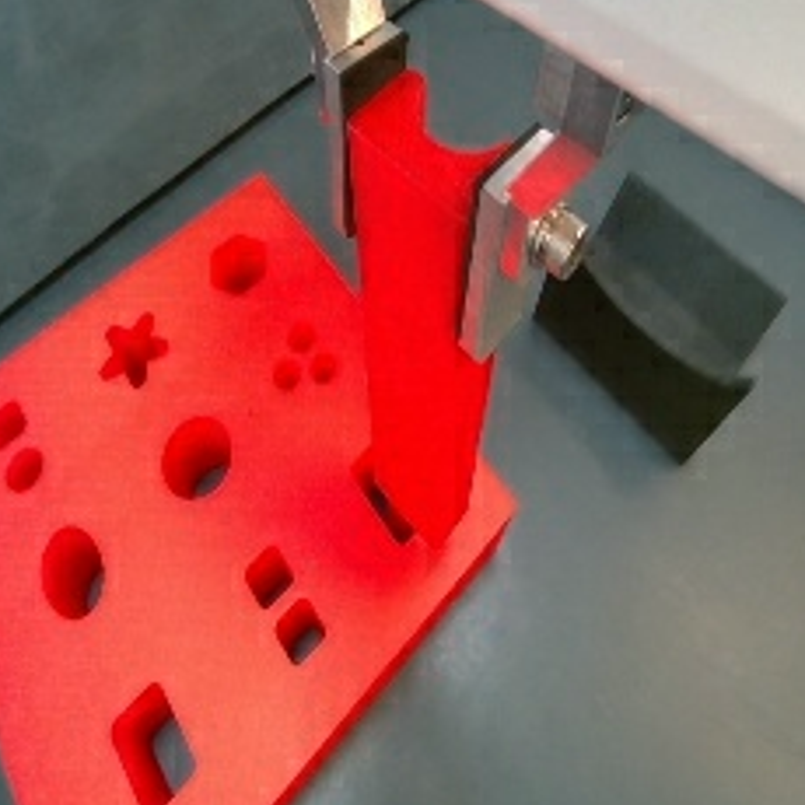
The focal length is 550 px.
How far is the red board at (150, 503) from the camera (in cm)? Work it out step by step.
True span ≈ 22.7 cm
Opposite edges: (28, 346), (333, 739)
Span in pixels = √((333 − 28)² + (739 − 346)²) = 497 px
Depth = focal length × true span ÷ span in pixels = 550 × 22.7 ÷ 497 = 25.1 cm
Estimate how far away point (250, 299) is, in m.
0.316
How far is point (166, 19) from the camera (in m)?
0.389
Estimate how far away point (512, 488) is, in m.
0.328
